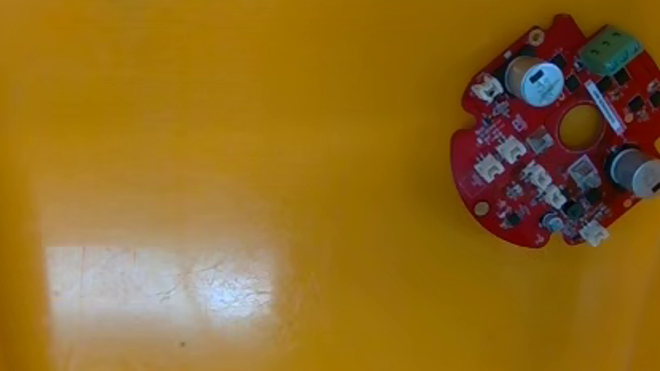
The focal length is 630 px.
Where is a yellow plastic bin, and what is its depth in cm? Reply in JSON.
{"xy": [222, 136], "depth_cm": 24.9}
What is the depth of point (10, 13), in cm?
22.8
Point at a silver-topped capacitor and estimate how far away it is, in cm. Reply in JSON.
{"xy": [636, 171], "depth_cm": 23.6}
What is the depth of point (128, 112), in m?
0.244
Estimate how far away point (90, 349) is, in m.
0.291
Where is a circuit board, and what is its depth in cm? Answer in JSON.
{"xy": [514, 171], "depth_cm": 24.2}
